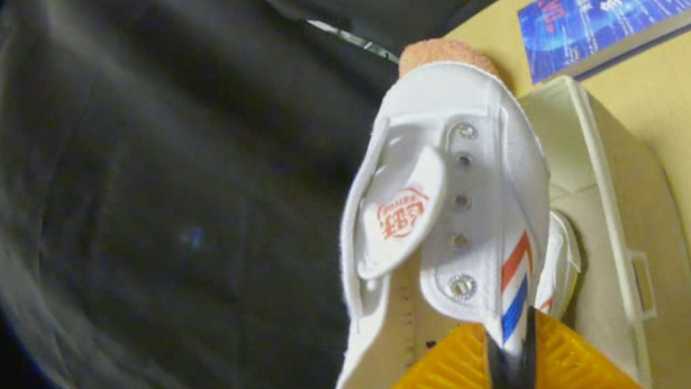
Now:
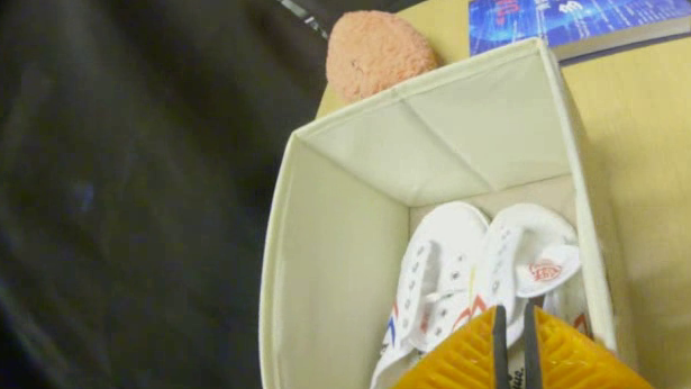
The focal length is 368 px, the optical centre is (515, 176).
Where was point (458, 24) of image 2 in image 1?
[513, 36]
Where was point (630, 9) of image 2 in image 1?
out of view
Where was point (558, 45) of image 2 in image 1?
[607, 46]
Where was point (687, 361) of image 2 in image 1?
out of view
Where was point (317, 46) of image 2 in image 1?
[392, 72]
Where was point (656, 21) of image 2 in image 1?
out of view
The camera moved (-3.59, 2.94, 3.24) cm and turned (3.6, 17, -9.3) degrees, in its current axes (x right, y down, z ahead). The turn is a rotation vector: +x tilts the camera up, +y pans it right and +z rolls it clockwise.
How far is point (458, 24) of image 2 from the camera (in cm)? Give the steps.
Match in image 1: (513, 36)
Lens distortion: too large to triangulate
Estimated depth ≈ 50.3 cm
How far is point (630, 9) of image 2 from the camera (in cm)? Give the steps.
Match in image 1: out of view, so can't triangulate
Estimated depth ≈ 36.1 cm
